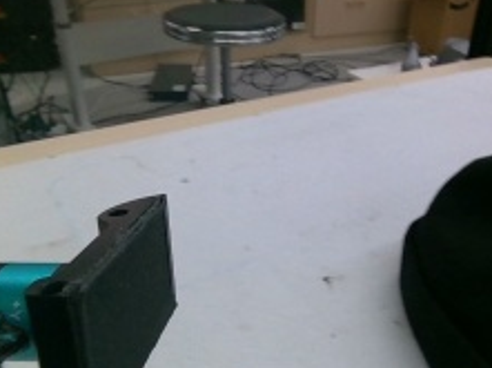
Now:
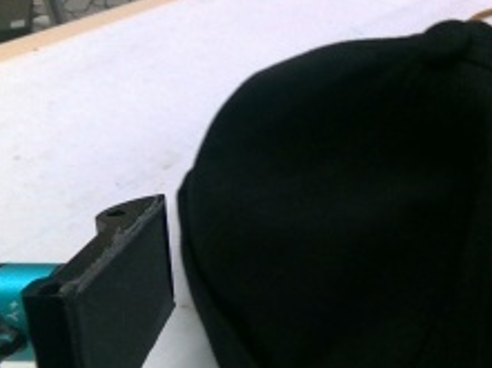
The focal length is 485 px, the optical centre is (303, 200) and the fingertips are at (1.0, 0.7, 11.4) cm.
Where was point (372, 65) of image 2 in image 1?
out of view
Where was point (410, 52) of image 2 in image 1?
out of view
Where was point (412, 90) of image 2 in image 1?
out of view
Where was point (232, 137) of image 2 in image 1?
[461, 201]
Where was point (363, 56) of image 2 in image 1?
out of view
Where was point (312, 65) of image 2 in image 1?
out of view
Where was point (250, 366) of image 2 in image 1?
[477, 363]
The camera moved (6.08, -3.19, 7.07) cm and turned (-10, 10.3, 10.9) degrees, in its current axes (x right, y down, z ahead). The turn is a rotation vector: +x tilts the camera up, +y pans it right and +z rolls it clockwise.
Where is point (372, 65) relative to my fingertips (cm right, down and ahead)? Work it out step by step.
In image 1: out of view, so can't triangulate
Estimated depth ≈ 16.1 cm
Right of the camera = (x - centre x) · depth / focal length = (372 - 303) · 16.1 / 485 = 2.3 cm
Down from the camera = (y - centre y) · depth / focal length = (65 - 200) · 16.1 / 485 = -4.5 cm
Offset = (right, down, depth) - fingertips = (2.3, -4.5, 16.1) - (1.0, 0.7, 11.4) = (1.3, -5.2, 4.7) cm
If I closed now, would that point be between the fingertips? no
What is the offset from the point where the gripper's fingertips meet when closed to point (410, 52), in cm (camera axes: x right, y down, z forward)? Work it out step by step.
In image 1: out of view, so can't triangulate
Estimated depth ≈ 15.3 cm
Right of the camera = (x - centre x) · depth / focal length = (410 - 303) · 15.3 / 485 = 3.4 cm
Down from the camera = (y - centre y) · depth / focal length = (52 - 200) · 15.3 / 485 = -4.7 cm
Offset = (right, down, depth) - fingertips = (3.4, -4.7, 15.3) - (1.0, 0.7, 11.4) = (2.4, -5.4, 3.9) cm
If I closed now, would that point be between the fingertips? no
